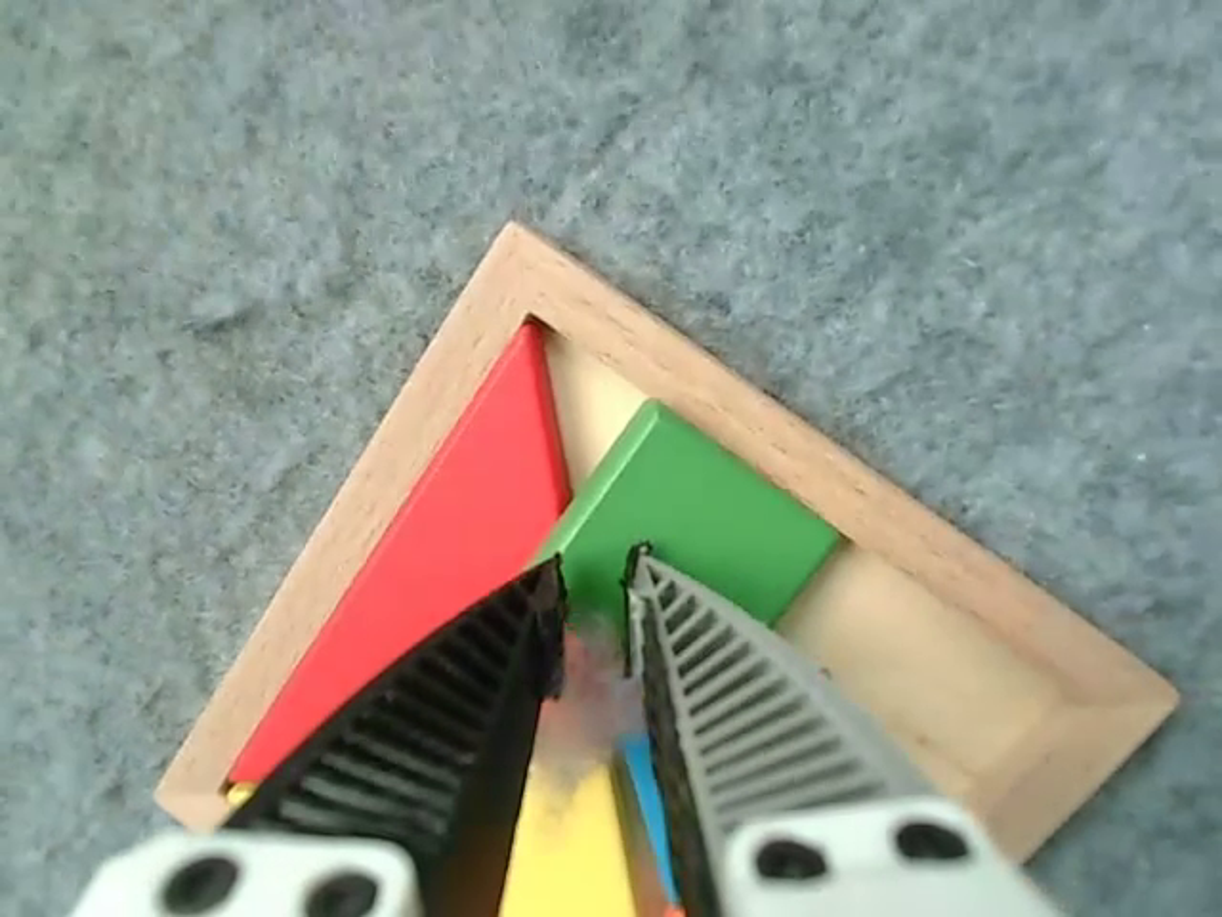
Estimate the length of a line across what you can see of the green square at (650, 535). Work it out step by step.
True span ≈ 3.5 cm
Endpoints: (583, 487), (773, 623)
Span in pixels = √((773 - 583)² + (623 - 487)²) = 234 px
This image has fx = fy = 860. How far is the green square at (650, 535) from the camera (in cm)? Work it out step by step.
Depth = focal length · true span / span in pixels = 860 · 3.5 / 234 = 12.9 cm
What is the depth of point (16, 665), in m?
0.162
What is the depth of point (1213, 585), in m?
0.129
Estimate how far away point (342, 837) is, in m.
0.079
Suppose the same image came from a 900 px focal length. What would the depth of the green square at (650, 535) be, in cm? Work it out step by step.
Depth = focal length · true span / span in pixels = 900 · 3.5 / 234 = 13.5 cm
